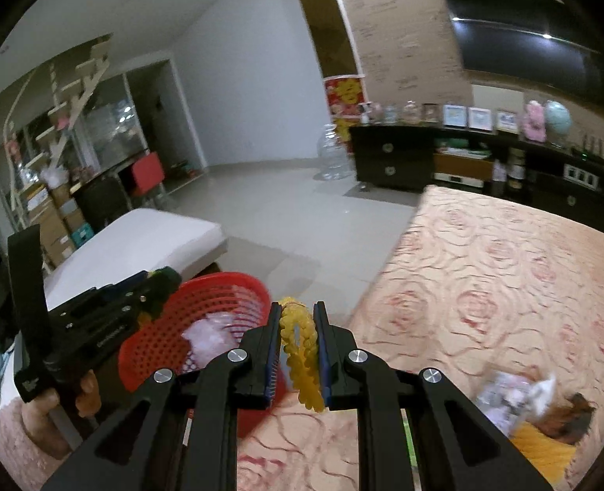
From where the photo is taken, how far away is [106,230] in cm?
81.4

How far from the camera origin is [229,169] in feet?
10.076

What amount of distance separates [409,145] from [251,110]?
1.819 metres

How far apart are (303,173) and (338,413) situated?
209.8cm

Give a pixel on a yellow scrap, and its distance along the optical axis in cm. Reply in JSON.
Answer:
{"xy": [300, 347], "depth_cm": 9.4}

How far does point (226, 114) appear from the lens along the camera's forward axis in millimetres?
2522

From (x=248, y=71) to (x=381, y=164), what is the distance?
5.791 ft

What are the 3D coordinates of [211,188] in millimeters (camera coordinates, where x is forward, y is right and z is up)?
(2562, -1027, 656)

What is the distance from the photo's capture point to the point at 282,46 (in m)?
1.590

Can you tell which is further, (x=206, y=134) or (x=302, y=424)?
(x=206, y=134)

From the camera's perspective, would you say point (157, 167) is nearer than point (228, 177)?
Yes

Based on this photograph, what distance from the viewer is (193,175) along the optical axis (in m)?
3.495

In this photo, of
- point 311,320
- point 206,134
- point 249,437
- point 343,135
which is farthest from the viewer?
point 206,134

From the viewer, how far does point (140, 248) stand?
0.549 meters

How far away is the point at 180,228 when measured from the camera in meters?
0.585

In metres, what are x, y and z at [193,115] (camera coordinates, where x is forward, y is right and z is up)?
(2.921, -1.574, 1.915)

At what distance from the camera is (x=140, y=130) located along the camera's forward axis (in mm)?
2557

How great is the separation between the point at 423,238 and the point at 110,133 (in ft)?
12.021
